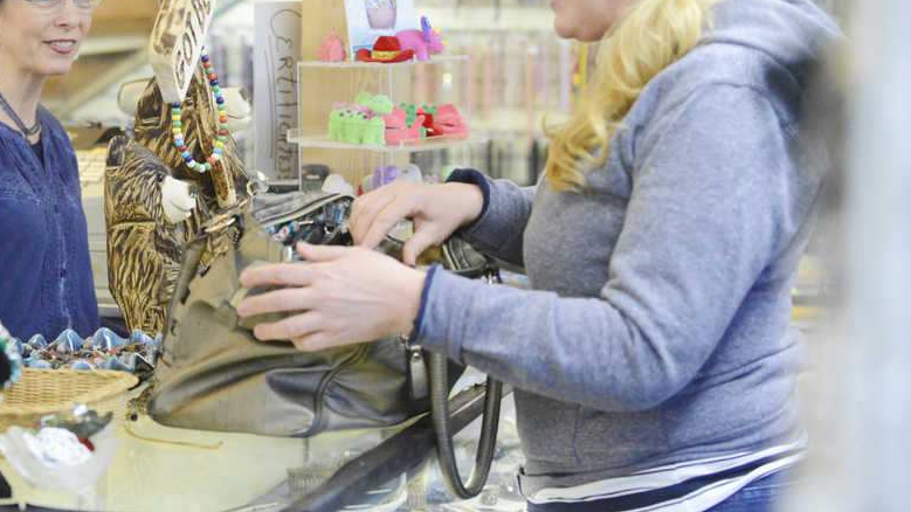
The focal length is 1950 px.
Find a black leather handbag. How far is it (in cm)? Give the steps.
Position in the image: (285, 373)
Opposite edges: (173, 292), (496, 426)
Apparent size = √((496 − 173)² + (426 − 292)²) = 350 px
Physical size ≈ 44.8 cm
Depth = focal length × physical size / apparent size = 1950 × 44.8 / 350 = 249.6 cm
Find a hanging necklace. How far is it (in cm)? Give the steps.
Position in the image: (219, 122)
Opposite edges: (197, 171), (207, 55)
Apparent size = √((207 − 197)² + (171 − 55)²) = 116 px
Physical size ≈ 19.1 cm
Depth = focal length × physical size / apparent size = 1950 × 19.1 / 116 = 321.1 cm
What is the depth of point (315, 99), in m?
3.79
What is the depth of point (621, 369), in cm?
209.5
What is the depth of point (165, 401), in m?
2.52
